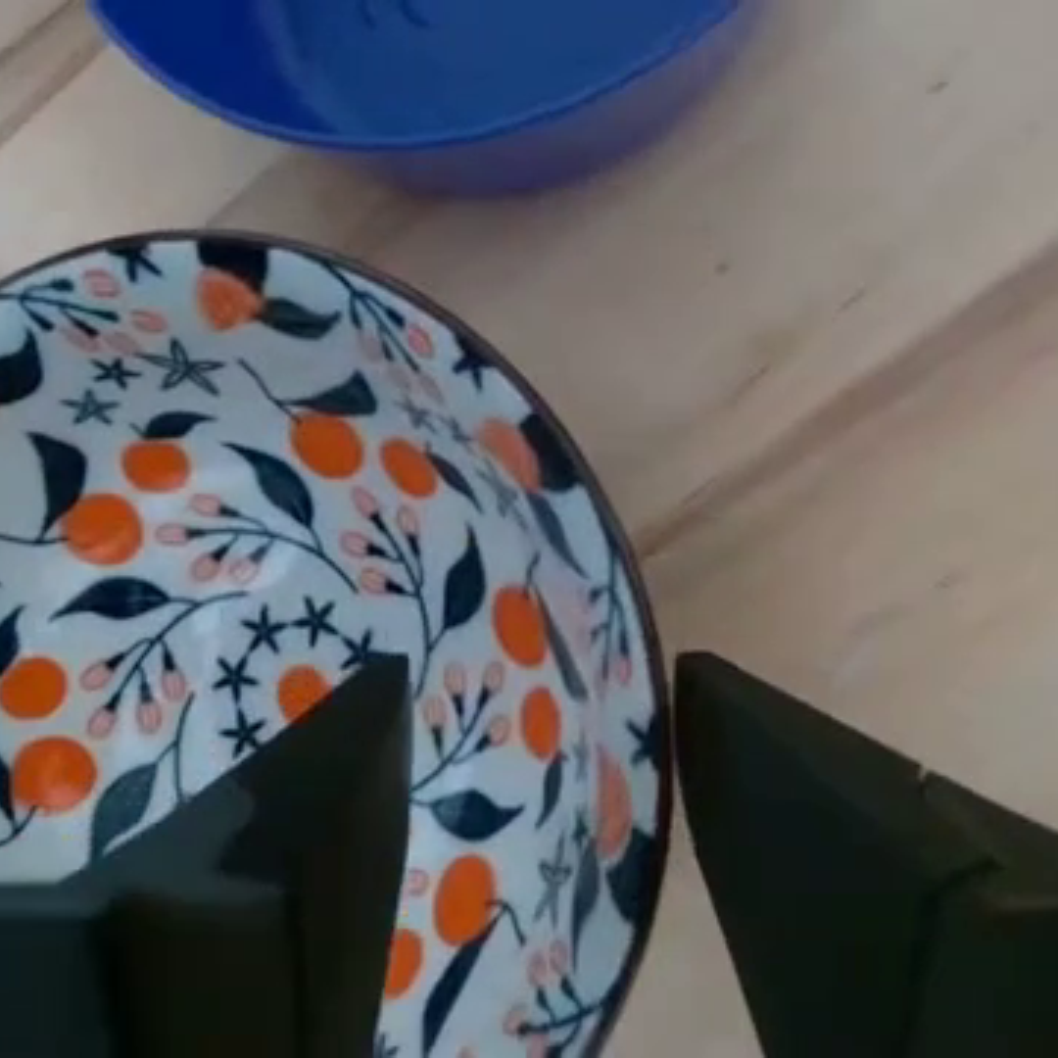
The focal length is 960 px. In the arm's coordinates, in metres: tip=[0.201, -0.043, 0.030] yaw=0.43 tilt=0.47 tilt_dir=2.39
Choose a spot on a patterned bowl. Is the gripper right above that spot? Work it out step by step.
Patterned bowl: pixel (192, 615)
Going straight down, the gripper lands at: (561, 697)
Gap right in the image ~ -0.060 m
Gap up in the image ~ 0.011 m
Image right, in the arm's axes = (cos(yaw), sin(yaw)) = (cos(0.43), sin(0.43)) = (0.909, 0.417)
Image up, in the arm's axes = (-sin(yaw), cos(yaw)) = (-0.417, 0.909)
Move = gap right * image right + gap up * image up = -0.060 * (0.909, 0.417) + 0.011 * (-0.417, 0.909) = (-0.059, -0.015) m
New position = tip + move = (0.201, -0.043) + (-0.059, -0.015) = (0.142, -0.058) m
Distance to move = sqrt((-0.059)**2 + (-0.015)**2) = 0.061 m
Lined up (within 0.02 m)? 0.061 >= 0.02, so no
